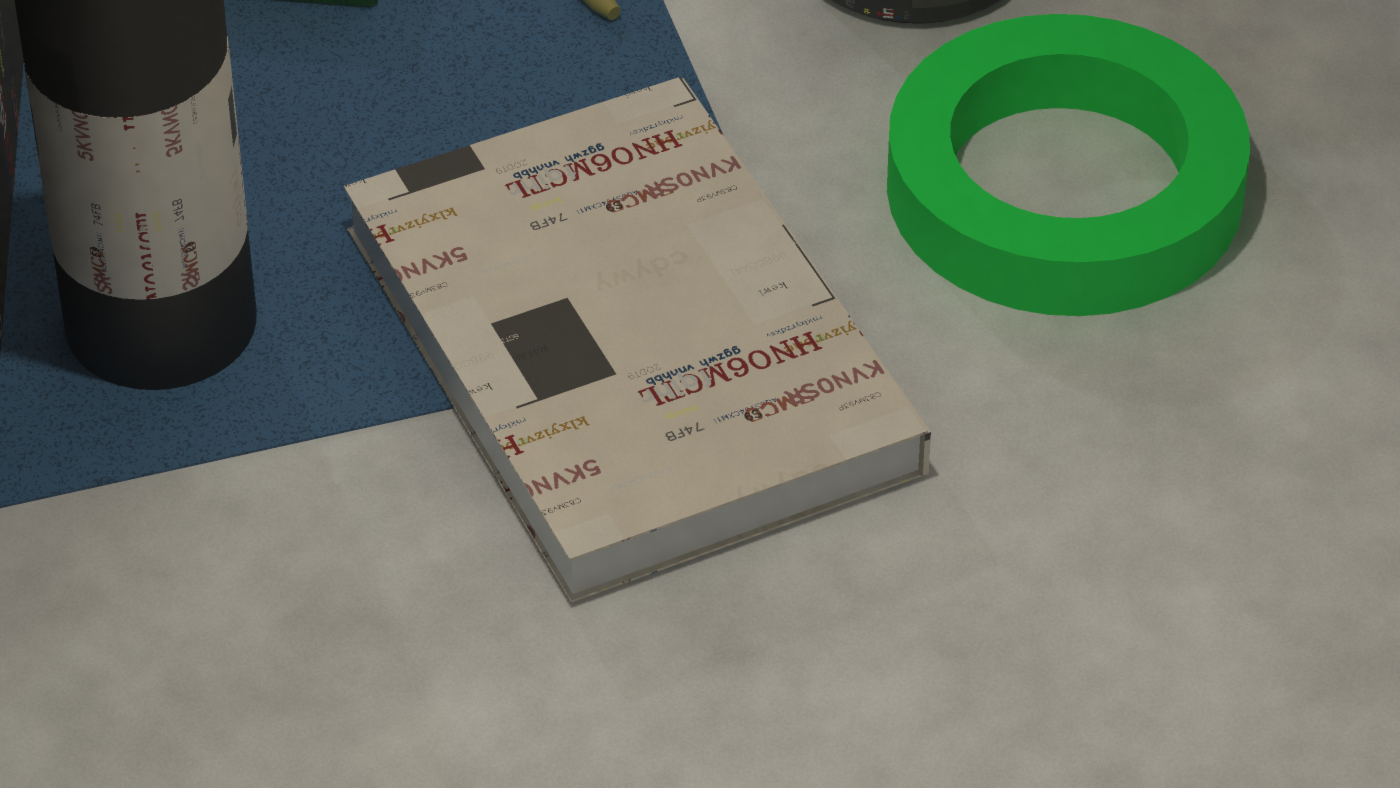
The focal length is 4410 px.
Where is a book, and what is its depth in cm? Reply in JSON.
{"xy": [634, 337], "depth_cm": 134.8}
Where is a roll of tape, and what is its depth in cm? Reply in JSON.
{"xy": [1065, 248], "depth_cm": 136.9}
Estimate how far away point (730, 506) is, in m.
1.307
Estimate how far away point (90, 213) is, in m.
1.308
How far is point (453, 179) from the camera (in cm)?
139.6
